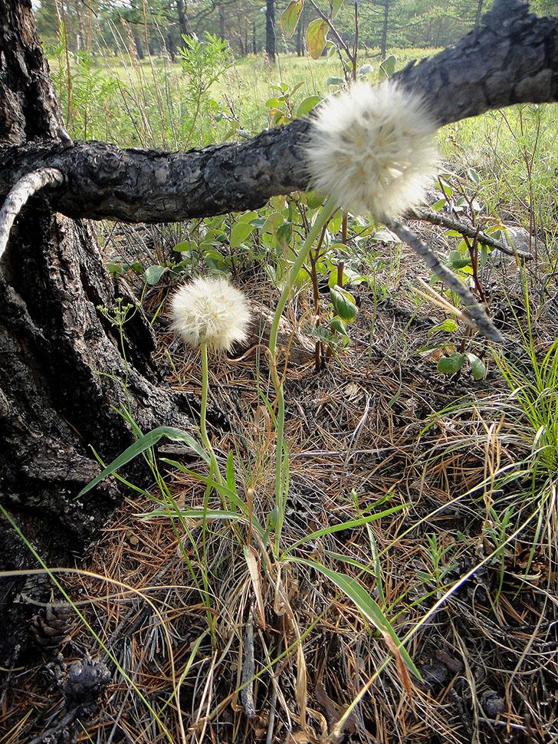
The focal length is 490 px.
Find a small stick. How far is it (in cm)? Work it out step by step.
Position in the image: (449, 281)
Edge pixels: (388, 219), (503, 342)
Size in the image = √((503 - 388)² + (342 - 219)²) = 168 px
True size ≈ 7.6 cm
Distance = focal length · true size / size in the image = 490 · 7.6 / 168 = 22.2 cm
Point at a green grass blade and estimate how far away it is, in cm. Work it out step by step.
Position in the image: (143, 446)
Edge pixels: (77, 495), (189, 434)
Size in the image = √((189 - 77)² + (495 - 434)²) = 128 px
True size ≈ 8.1 cm
Distance = focal length · true size / size in the image = 490 · 8.1 / 128 = 31.0 cm
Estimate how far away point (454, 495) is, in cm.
43.9
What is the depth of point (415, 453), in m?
0.464
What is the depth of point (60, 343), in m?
0.380
